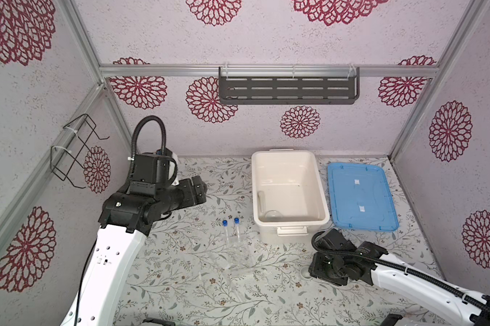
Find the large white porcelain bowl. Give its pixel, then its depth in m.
(273, 215), 1.019 m
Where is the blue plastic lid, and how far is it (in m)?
(361, 198), 1.099 m
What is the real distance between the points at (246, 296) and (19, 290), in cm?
58.5
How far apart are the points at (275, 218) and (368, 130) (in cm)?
58.2
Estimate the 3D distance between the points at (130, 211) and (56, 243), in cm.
49.6
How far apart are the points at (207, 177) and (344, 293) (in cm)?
69.4
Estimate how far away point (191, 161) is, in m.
1.234
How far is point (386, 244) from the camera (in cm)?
96.5
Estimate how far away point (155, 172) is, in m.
0.519
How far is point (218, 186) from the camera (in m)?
1.136
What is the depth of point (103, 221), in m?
0.447
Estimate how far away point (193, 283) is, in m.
0.880
